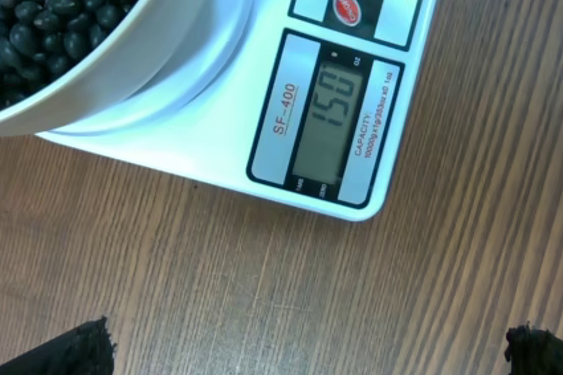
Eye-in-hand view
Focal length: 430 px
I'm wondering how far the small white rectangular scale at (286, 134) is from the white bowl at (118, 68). Around 8.2 cm.
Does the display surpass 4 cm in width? No
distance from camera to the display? Close to 18.7 cm.
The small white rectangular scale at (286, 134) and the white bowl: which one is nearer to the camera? The white bowl is closer.
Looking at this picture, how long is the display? I'd guess 5.0 cm.
